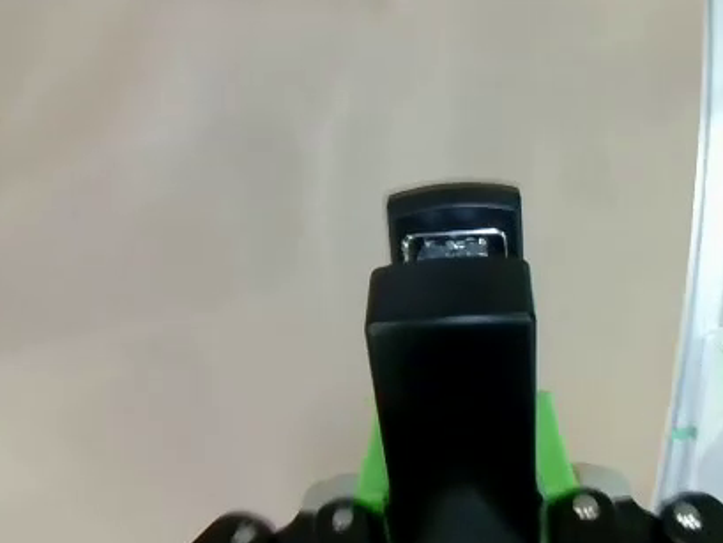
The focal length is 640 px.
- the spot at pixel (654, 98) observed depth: 32.4 centimeters
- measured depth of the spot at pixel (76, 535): 32.4 centimeters
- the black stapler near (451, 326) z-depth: 10.1 centimeters
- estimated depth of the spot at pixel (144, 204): 32.9 centimeters
